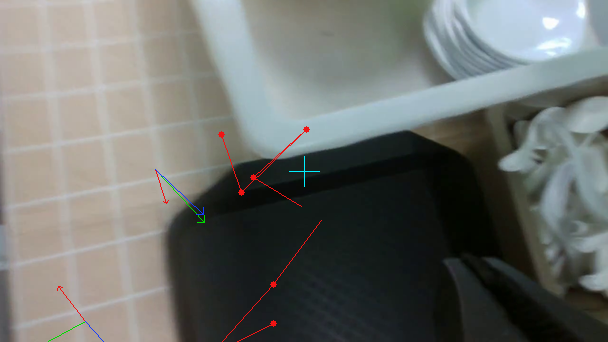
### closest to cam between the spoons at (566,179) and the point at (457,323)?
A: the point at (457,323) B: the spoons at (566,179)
A

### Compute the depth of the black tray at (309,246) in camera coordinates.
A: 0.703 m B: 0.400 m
B

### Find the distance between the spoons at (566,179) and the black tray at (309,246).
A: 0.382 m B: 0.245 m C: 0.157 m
B

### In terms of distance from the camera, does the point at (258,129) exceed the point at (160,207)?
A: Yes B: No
B

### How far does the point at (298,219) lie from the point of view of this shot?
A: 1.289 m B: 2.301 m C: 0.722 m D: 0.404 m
D

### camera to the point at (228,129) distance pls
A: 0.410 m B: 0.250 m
A

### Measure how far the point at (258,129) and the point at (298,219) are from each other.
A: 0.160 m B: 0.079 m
A

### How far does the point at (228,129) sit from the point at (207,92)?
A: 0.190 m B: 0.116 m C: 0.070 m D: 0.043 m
D

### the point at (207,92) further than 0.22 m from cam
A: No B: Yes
B

